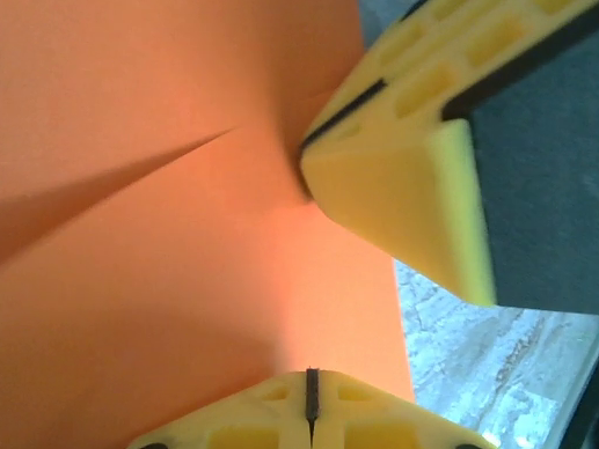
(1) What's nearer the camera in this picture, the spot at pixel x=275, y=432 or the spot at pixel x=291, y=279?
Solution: The spot at pixel x=275, y=432
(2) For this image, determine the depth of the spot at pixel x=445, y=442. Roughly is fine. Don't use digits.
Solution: Six centimetres
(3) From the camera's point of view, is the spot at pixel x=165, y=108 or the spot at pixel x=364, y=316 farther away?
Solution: The spot at pixel x=364, y=316
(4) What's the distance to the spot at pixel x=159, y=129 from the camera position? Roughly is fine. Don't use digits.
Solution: Seven centimetres
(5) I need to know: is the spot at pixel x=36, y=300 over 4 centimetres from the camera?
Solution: Yes
